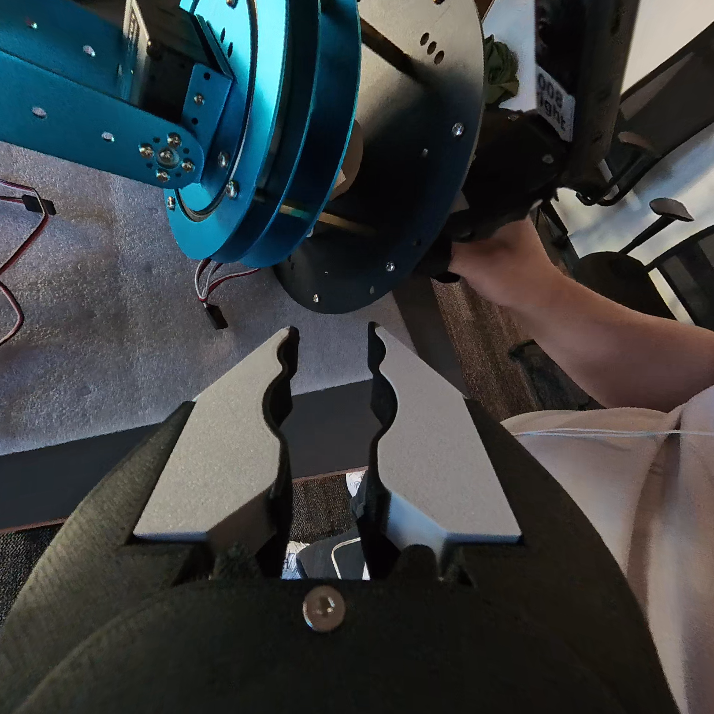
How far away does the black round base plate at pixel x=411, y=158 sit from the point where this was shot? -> 15.4 cm or so.
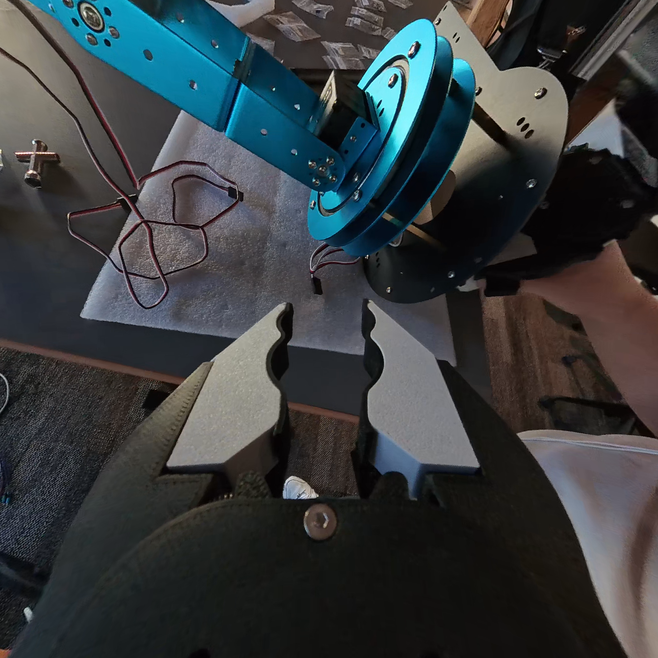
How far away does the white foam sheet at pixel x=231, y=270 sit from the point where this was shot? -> 22.3 cm or so.
